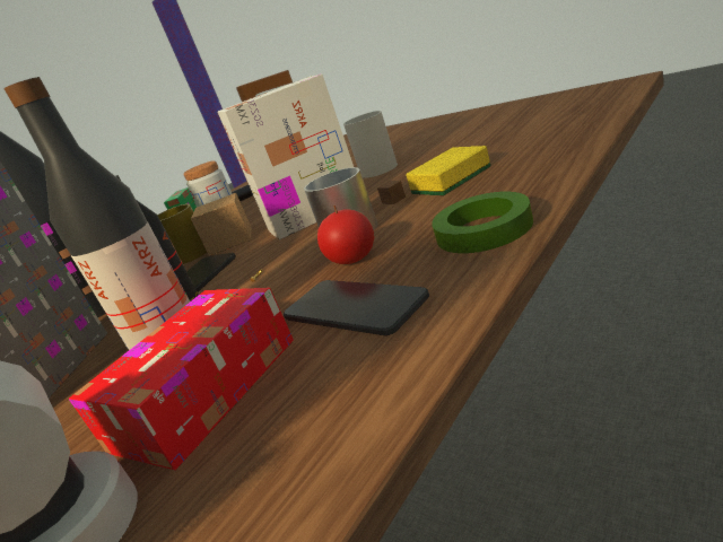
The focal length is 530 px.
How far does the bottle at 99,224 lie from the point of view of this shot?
0.474 m.
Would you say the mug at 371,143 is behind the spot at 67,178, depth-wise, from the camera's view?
Yes.
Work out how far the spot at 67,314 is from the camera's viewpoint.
0.651 m.
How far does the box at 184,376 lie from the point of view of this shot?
0.416 m.
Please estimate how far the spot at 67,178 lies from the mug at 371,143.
0.592 m.
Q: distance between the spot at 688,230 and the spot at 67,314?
2.191 m.
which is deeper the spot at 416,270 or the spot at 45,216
The spot at 45,216.
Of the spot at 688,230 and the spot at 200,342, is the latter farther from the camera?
No.
